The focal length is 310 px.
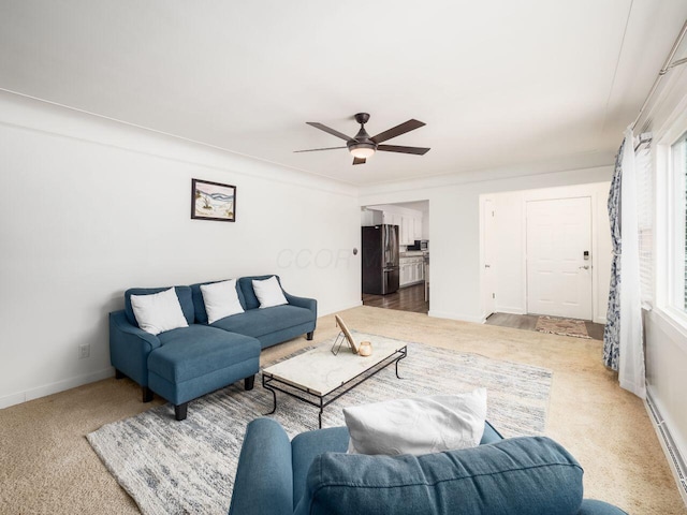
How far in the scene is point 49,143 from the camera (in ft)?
9.04

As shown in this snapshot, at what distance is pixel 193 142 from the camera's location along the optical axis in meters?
3.67

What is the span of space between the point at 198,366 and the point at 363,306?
4366mm

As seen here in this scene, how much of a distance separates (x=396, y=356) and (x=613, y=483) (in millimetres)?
1753

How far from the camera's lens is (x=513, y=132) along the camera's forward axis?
3387 mm

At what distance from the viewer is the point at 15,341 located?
2607 mm

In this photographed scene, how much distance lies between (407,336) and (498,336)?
4.11 ft

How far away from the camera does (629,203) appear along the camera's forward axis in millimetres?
2666

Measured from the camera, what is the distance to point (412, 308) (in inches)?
244

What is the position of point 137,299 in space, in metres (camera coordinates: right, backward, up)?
(-1.87, -2.86, -0.39)

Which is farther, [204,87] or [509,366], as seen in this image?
[509,366]

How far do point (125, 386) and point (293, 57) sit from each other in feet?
10.2

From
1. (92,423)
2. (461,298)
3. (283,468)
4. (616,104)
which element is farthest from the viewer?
(461,298)

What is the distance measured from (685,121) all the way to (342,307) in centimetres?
502

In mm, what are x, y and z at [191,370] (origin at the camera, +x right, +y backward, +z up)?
(-1123, -2318, -837)

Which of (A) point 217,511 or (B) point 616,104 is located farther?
(B) point 616,104

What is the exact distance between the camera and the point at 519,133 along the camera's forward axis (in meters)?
3.42

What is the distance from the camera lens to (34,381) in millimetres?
2691

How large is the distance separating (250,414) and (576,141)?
451 cm

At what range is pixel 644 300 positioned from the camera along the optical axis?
2.70m

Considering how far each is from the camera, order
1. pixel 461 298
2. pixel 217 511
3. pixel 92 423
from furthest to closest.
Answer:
pixel 461 298, pixel 92 423, pixel 217 511

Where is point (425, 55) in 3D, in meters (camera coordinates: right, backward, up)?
(0.52, -2.00, 1.29)
